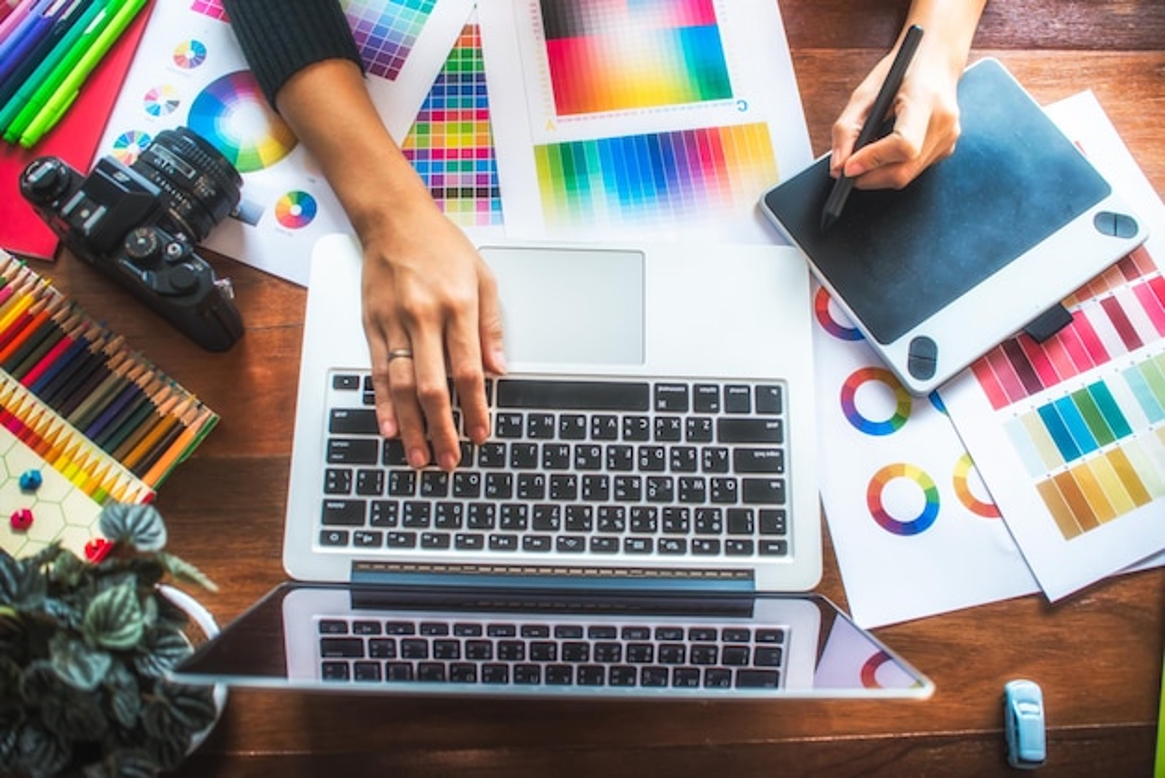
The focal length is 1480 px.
Does a 40 cm opening suffice to grasp the graphics tablet @ column 963, row 235 across its width? (yes/no)
Answer: Yes
How wide should I open the fingers to get around the stylus pen @ column 873, row 123, in cm? Reply in plain English.
Answer: I'd put it at 0.9 cm.
please estimate depth for the graphics tablet @ column 963, row 235
Use cm. Reply in plain English.
Answer: Maybe 87.9 cm.
What's the range from the camera to the dslr camera @ column 149, row 226, in cm? Reply in plain English.
Answer: Roughly 81.2 cm.
